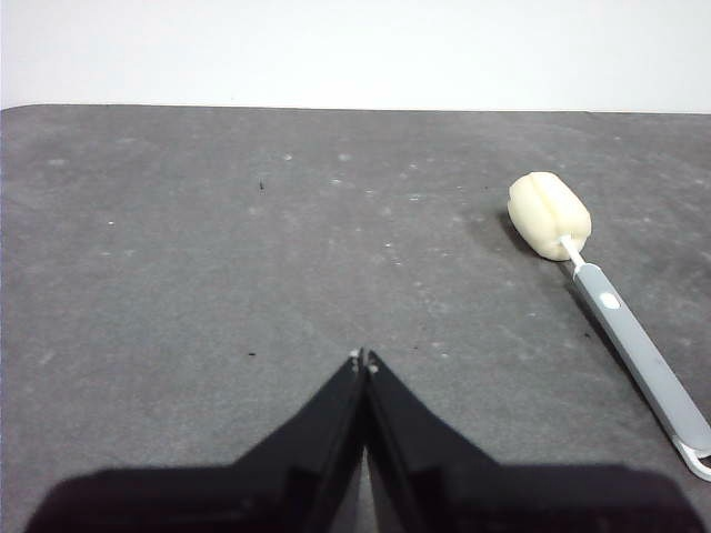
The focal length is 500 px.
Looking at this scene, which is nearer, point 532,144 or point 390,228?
point 390,228

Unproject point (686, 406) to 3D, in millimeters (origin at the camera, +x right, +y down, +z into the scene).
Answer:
(169, 73, 266)

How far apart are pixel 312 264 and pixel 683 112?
2.409ft

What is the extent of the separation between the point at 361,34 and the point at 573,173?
0.33 metres

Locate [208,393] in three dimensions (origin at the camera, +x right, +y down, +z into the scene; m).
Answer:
(-0.083, 0.067, 0.270)

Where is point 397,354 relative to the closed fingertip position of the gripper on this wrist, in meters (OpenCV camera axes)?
(0.020, 0.026, 0.169)

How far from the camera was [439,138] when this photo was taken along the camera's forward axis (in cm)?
64.6

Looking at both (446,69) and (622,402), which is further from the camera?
(446,69)

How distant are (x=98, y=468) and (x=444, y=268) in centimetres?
25.9

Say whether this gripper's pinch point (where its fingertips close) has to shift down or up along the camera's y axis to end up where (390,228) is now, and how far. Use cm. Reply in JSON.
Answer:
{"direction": "up", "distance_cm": 6.1}

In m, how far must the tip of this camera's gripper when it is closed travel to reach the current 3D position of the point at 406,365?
0.17

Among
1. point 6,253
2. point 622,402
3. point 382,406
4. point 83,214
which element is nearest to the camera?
point 382,406

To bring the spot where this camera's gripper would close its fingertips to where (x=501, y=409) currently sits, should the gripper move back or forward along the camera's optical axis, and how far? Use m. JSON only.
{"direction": "forward", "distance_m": 0.137}

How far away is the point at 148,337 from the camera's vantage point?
0.997 feet

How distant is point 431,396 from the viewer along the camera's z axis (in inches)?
10.80

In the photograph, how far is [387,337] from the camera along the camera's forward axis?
315mm

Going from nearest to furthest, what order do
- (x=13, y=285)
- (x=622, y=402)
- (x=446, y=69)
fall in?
1. (x=622, y=402)
2. (x=13, y=285)
3. (x=446, y=69)

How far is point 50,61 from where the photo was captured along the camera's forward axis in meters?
0.64

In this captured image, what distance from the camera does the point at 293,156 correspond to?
1.867ft

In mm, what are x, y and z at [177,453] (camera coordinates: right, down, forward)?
(-88, 88, 238)

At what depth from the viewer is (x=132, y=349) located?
0.29 meters

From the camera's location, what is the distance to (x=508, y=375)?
0.29 meters

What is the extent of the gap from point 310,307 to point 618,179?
41.0 cm

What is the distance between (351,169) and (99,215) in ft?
0.81

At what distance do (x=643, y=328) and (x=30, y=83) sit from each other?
0.74m

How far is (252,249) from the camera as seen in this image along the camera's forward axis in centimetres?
39.5

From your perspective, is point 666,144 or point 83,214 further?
point 666,144
